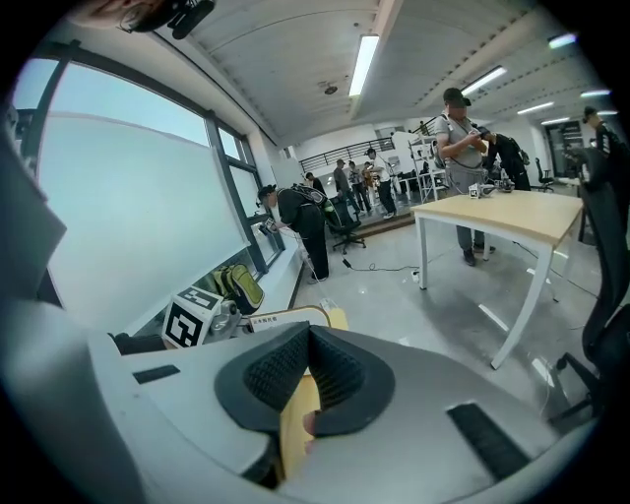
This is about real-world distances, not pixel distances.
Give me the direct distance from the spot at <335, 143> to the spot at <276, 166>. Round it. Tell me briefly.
Close to 3.7 metres.
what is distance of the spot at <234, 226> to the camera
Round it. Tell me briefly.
Roughly 1.5 metres.
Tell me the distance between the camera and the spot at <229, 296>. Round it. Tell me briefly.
1.0 metres from the camera.
